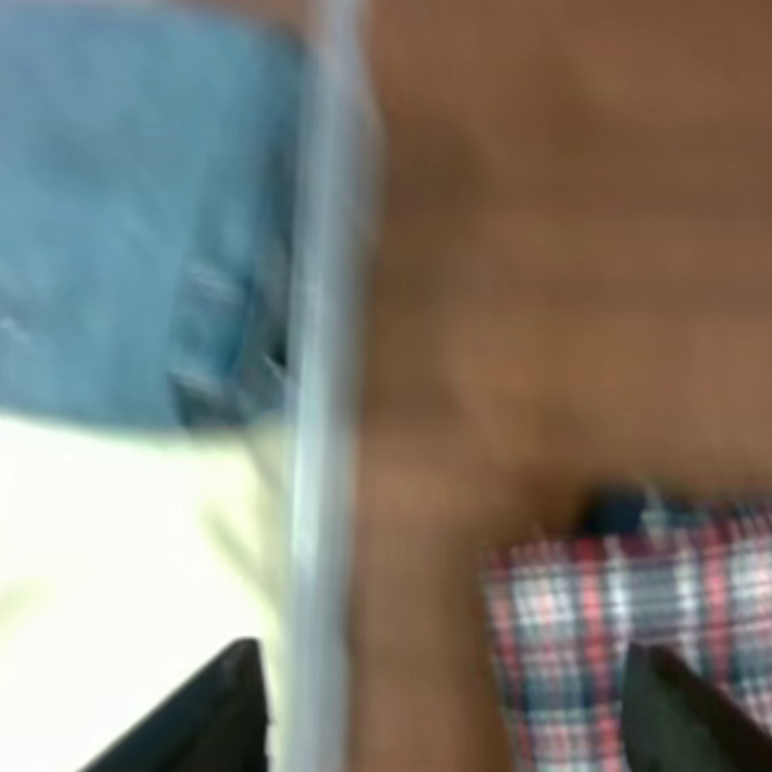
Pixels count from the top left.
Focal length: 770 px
The off-center distance of the blue cloth @ (34, 257) from the gripper centerline is 17.7 cm to the left.
